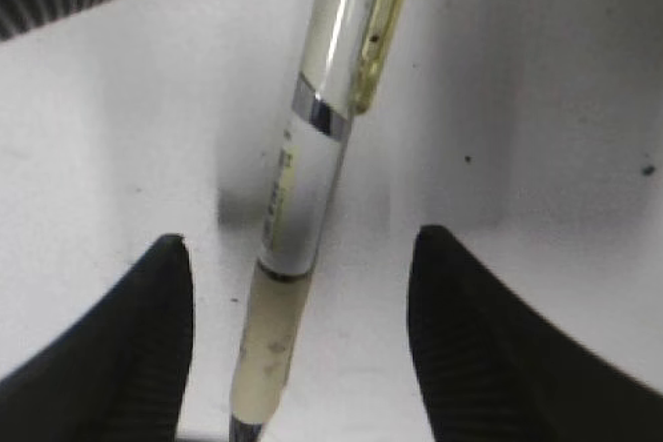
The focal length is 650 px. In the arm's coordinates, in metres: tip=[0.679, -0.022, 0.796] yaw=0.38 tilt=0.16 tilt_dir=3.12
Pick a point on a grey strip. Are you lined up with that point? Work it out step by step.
Grey strip: at (309, 105)
Spot straight below the gripper: (309, 242)
Gap right in the image ~ 0.000 m
Gap up in the image ~ 0.029 m
Image right, in the arm's axes = (cos(yaw), sin(yaw)) = (cos(0.38), sin(0.38)) = (0.929, 0.371)
Image up, in the arm's axes = (-sin(yaw), cos(yaw)) = (-0.371, 0.929)
Move = gap right * image right + gap up * image up = 0.000 * (0.929, 0.371) + 0.029 * (-0.371, 0.929) = (-0.011, 0.027) m
New position = tip + move = (0.679, -0.022) + (-0.011, 0.027) = (0.668, 0.005) m
Distance to move = sqrt((-0.011)**2 + 0.027**2) = 0.029 m
Lined up (within 0.02 m)? 0.029 >= 0.02, so no
